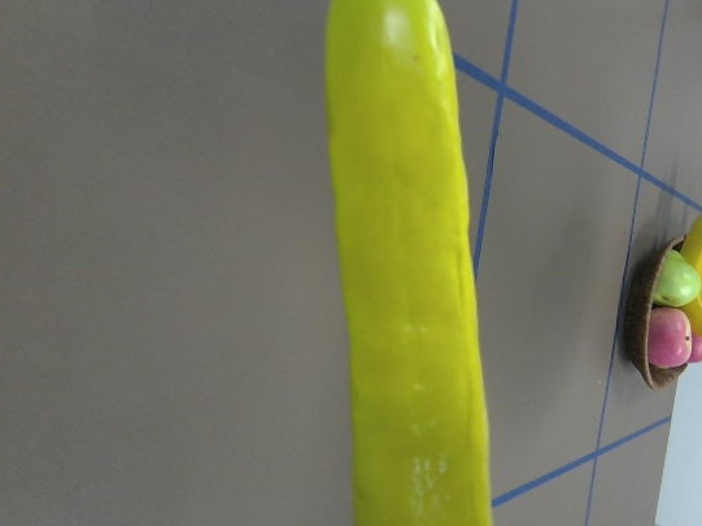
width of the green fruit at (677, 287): 6 cm
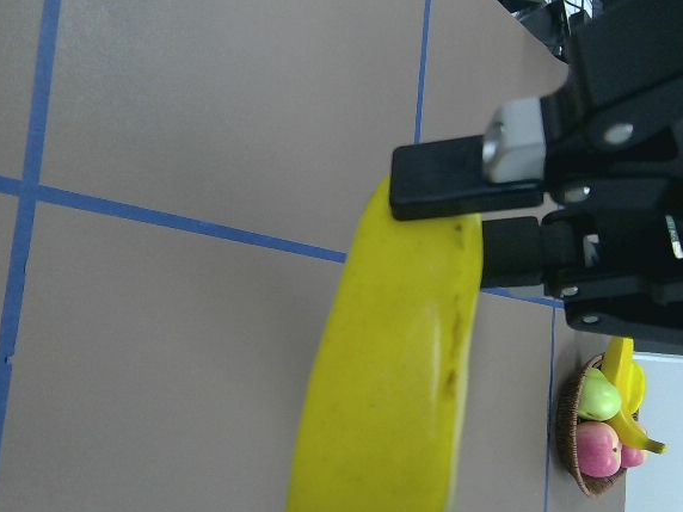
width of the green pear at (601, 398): 6 cm
